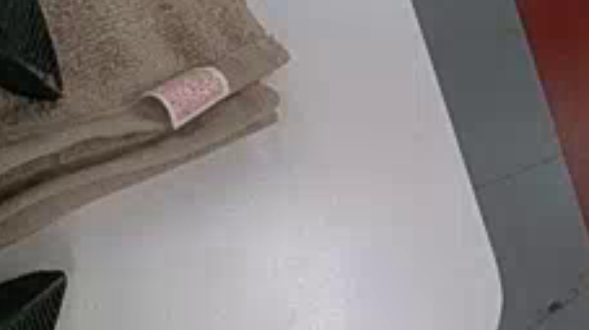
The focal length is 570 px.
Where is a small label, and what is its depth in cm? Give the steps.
Pixel: (198, 89)
Endpoints: (180, 76), (204, 112)
Apparent size = √((204 - 180)² + (112 - 76)²) = 43 px
Actual size ≈ 1.7 cm
Depth = focal length × actual size / apparent size = 570 × 1.7 / 43 = 22.5 cm
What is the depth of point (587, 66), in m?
2.040
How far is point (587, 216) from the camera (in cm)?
185.5
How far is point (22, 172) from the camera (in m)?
0.189
